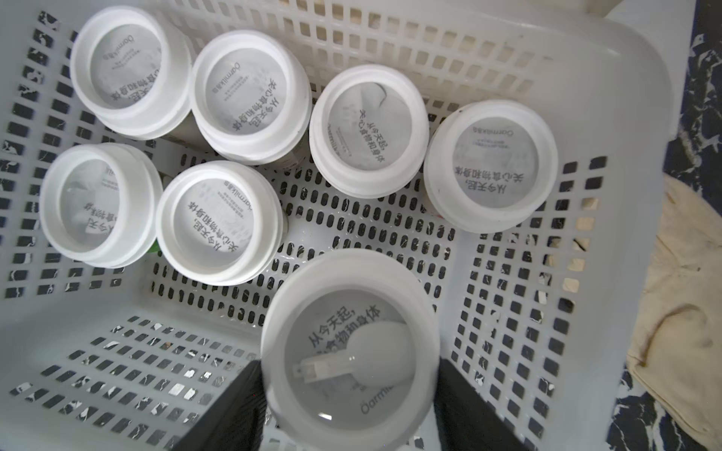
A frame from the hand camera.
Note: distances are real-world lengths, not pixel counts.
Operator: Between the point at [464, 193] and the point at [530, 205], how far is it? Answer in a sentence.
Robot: The point at [464, 193] lies at a distance from the point at [530, 205] of about 35 mm.
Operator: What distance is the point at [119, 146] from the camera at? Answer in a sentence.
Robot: From where the picture was taken, the point at [119, 146] is about 156 mm away.
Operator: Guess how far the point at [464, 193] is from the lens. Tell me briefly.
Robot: The scene depth at the point at [464, 193] is 140 mm.
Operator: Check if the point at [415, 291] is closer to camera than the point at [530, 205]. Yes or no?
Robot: Yes
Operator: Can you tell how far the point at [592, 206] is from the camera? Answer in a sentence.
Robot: From the look of it, the point at [592, 206] is 132 mm from the camera.
